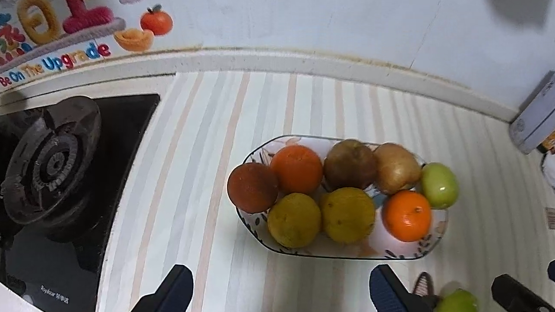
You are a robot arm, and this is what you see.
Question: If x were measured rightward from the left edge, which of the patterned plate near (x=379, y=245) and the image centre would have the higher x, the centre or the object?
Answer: The object

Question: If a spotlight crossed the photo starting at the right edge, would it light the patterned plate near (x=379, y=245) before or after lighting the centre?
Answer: Before

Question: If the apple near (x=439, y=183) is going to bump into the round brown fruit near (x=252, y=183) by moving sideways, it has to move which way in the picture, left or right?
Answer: Left

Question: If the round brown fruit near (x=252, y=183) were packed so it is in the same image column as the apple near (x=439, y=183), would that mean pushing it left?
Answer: No

